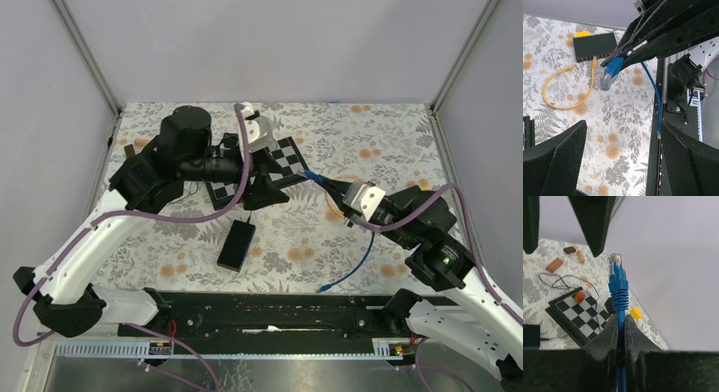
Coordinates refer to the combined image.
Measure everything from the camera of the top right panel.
**Does the end effector need a leftward or rightward shift to align with the plug at (610, 73)?**
left

**How far forward along the approach axis does the plug at (610, 73) sit relative to the gripper's fingertips?**
3.1 cm

